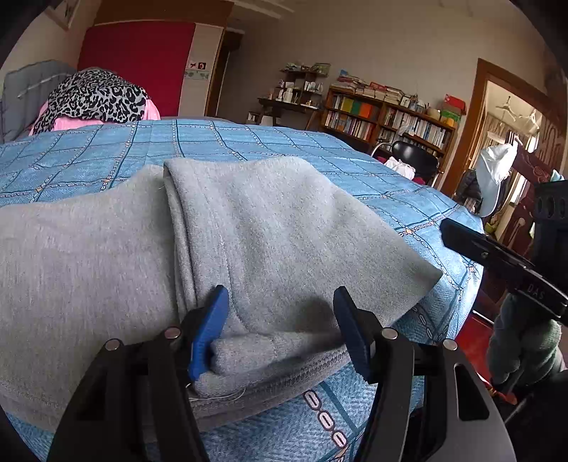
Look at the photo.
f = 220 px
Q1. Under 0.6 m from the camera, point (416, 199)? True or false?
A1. True.

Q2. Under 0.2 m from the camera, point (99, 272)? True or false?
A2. True.

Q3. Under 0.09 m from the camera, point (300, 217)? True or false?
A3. False.

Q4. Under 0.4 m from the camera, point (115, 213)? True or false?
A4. True.

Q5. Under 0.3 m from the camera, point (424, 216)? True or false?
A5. False.

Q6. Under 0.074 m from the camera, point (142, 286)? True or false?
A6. False.

